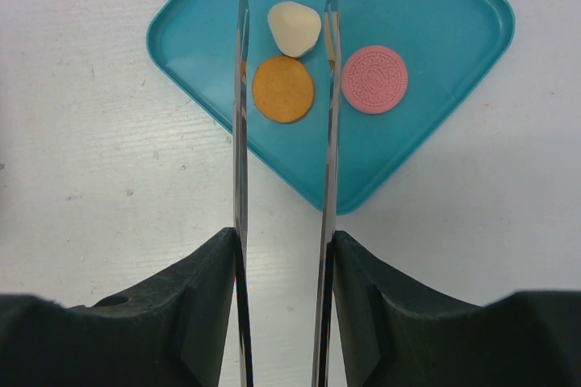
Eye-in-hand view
Suppose the pink cookie at (374, 70) and the orange cookie at (281, 82) trade spots. Would the pink cookie at (374, 70) then be the one farther right in the image? Answer: no
From the camera's view, to catch the pink cookie at (374, 70) before it topples sideways into the orange cookie at (281, 82), put the support on its right or left side? Answer: left
